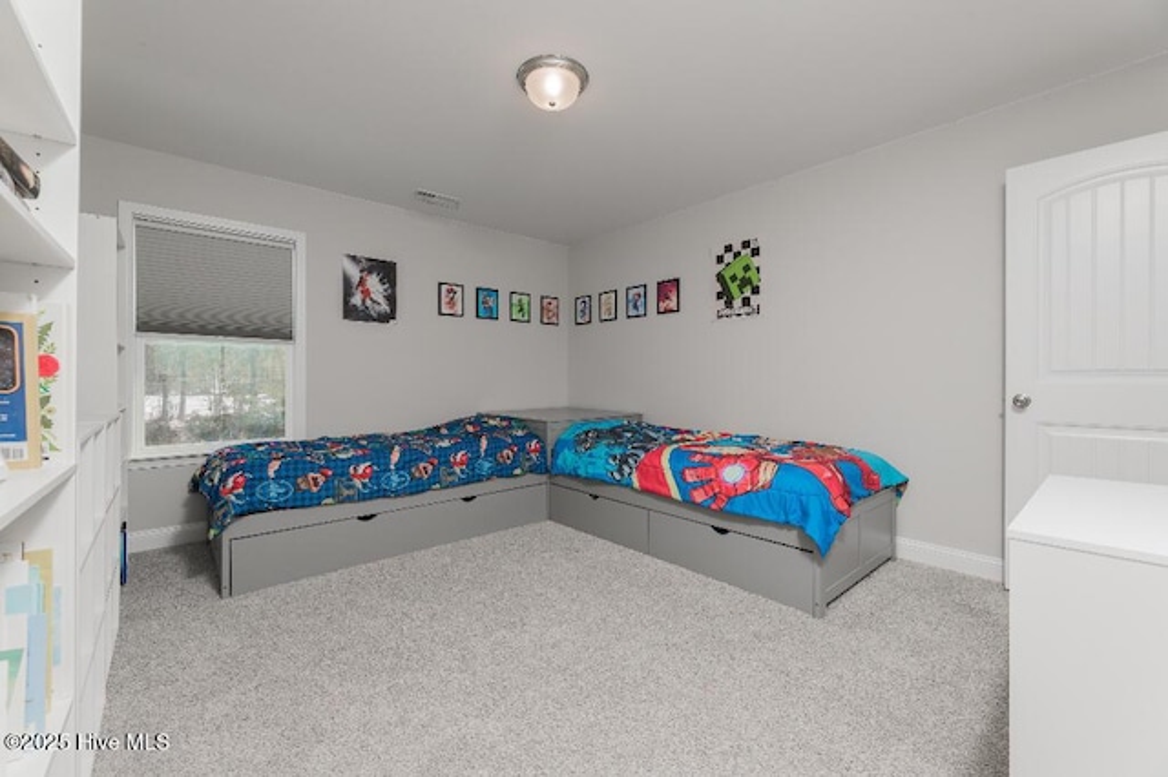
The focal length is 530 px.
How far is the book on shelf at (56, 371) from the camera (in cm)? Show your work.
Endpoints: (57, 302), (56, 456)
True size ≈ 31.1 cm
Size in pixels = √((57 - 56)² + (456 - 302)²) = 154 px
Distance = focal length · true size / size in pixels = 530 · 31.1 / 154 = 107.0 cm
